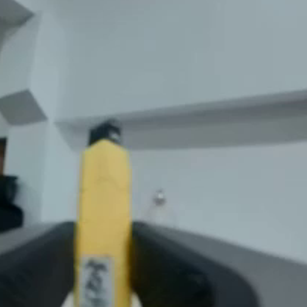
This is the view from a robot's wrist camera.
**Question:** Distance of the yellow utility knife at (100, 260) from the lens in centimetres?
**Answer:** 10.9 cm.

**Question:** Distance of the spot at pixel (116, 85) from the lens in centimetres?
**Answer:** 93.3 cm.

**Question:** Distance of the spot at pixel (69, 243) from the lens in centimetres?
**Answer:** 10.4 cm.

